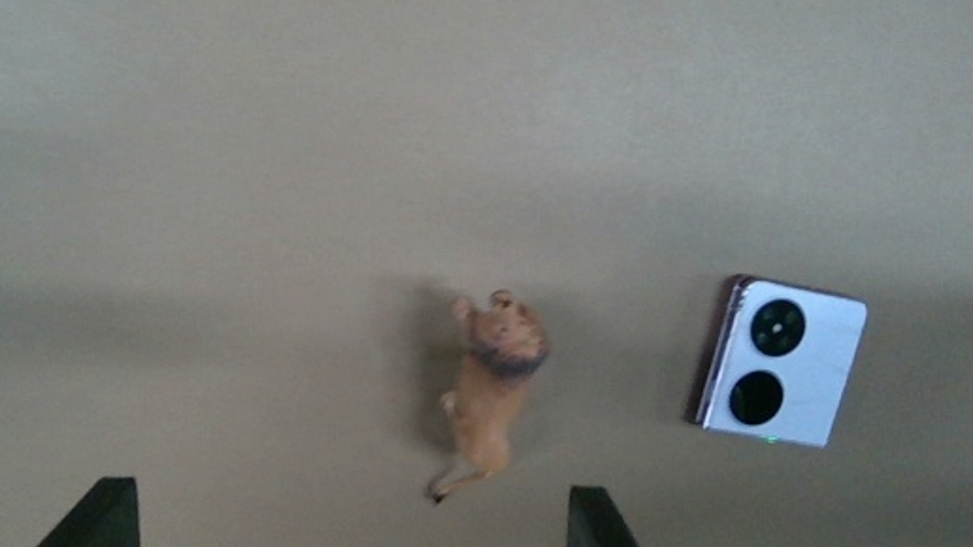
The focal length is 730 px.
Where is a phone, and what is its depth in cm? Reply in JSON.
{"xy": [779, 363], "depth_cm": 38.6}
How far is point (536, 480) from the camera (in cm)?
39.5
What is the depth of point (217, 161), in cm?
34.8
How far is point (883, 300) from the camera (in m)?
0.401
